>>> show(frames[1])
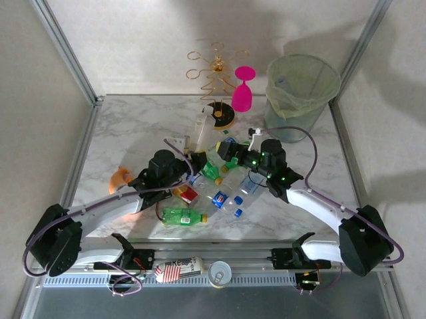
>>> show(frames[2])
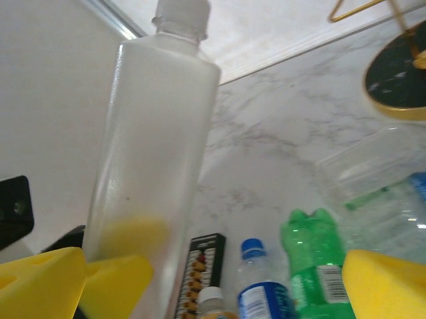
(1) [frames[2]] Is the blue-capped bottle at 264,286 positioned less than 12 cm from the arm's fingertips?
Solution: no
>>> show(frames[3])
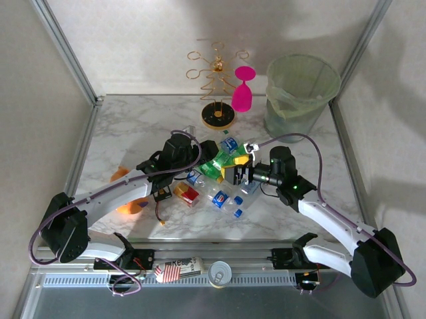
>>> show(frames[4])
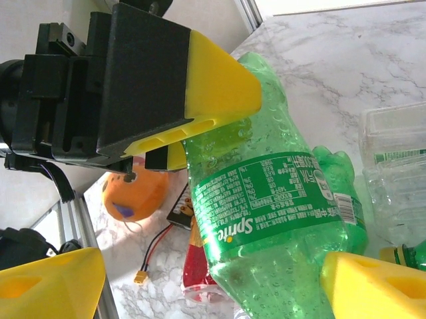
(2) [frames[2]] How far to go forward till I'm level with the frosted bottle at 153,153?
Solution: 5.7 cm
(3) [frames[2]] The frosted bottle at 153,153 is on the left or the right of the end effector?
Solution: left
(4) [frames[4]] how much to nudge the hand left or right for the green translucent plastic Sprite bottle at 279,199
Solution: right 2.4 cm
